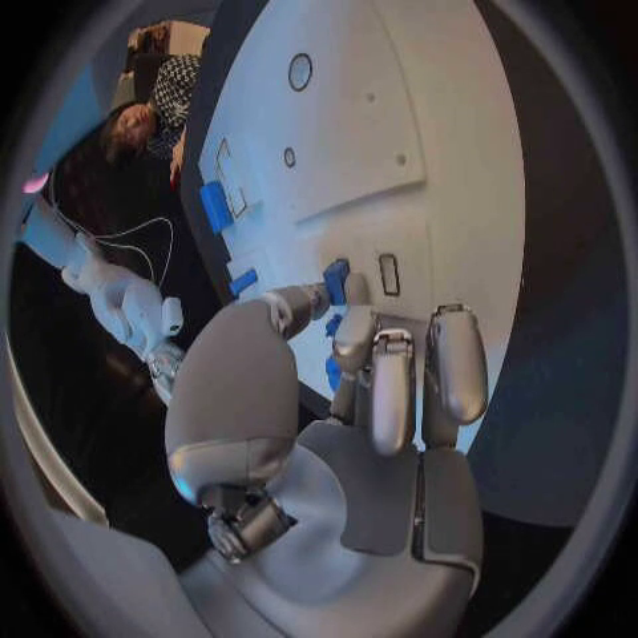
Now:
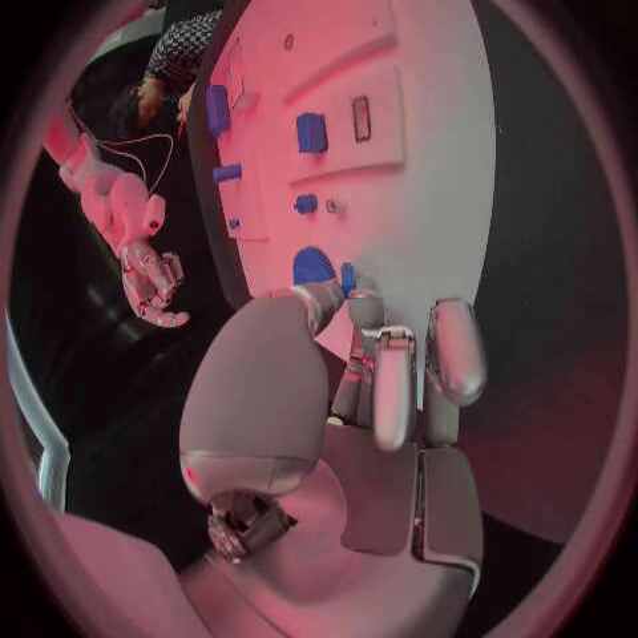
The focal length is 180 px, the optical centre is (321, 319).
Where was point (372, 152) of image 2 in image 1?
[401, 306]
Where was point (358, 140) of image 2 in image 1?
[386, 293]
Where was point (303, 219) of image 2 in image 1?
hidden
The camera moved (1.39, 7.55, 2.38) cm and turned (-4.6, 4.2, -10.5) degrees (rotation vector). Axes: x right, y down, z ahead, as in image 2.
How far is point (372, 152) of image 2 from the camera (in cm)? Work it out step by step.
Same point in image 1: (401, 306)
Lens distortion: too large to triangulate
Depth by eye ≈ 9.0 cm
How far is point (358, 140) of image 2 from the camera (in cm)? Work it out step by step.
Same point in image 1: (386, 293)
Lens distortion: too large to triangulate
Depth by eye ≈ 9.2 cm
